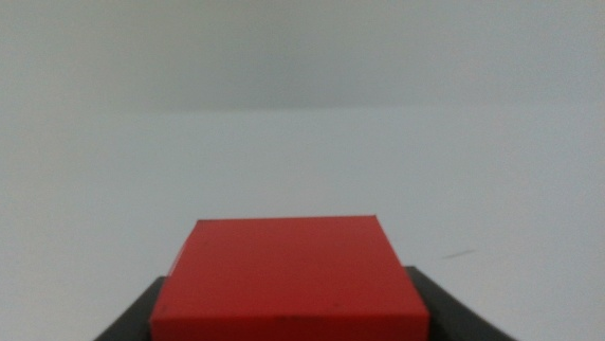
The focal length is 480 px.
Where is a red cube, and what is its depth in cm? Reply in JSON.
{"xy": [289, 305], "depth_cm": 9.6}
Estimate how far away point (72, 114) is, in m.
0.209
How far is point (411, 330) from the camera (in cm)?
9.7
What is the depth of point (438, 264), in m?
0.215
